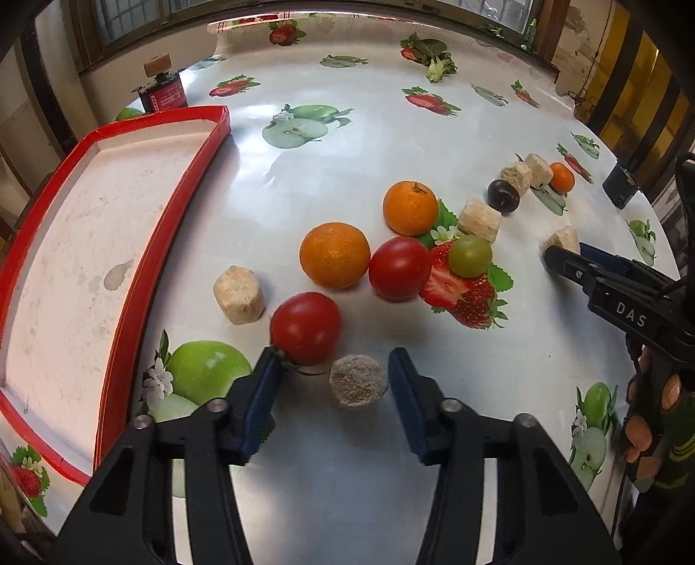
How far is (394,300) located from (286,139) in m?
0.169

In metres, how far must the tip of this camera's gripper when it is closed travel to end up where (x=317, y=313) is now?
0.033

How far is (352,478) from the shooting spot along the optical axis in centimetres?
10.1

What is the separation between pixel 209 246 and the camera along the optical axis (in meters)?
0.154

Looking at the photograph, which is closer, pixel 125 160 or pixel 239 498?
pixel 239 498

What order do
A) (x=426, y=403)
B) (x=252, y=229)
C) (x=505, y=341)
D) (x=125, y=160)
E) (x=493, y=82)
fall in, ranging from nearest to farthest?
(x=426, y=403) → (x=505, y=341) → (x=252, y=229) → (x=125, y=160) → (x=493, y=82)

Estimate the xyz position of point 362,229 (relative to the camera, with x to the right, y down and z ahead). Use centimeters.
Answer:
(1.8, -3.4, 16.4)

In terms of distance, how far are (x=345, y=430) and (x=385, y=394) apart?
0.026m

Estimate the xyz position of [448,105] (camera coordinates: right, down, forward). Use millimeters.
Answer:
(149, -235, 271)

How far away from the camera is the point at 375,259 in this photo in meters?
0.130

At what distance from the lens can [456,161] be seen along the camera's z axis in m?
0.207

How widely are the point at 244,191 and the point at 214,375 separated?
127 mm

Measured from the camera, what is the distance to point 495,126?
26.0cm

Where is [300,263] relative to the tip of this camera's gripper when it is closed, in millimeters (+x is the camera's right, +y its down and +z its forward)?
(-17, -46, 8)

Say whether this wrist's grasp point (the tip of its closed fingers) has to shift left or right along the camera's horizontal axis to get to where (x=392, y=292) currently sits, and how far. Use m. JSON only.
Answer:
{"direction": "right", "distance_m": 0.029}

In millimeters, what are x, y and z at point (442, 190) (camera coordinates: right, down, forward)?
(84, -73, 186)

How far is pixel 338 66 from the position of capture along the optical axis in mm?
320

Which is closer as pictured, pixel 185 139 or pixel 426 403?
pixel 426 403

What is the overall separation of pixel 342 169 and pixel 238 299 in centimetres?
12.7

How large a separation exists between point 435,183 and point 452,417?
176 mm

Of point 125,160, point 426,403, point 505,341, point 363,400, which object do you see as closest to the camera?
point 426,403

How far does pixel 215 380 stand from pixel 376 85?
0.373 meters

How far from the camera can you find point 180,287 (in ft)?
0.462

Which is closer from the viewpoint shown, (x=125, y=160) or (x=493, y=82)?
(x=125, y=160)

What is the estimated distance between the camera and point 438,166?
7.89 inches

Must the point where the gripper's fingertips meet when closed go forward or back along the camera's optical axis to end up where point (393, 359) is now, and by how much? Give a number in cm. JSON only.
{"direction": "back", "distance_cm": 2.1}

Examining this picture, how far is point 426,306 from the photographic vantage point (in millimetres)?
142
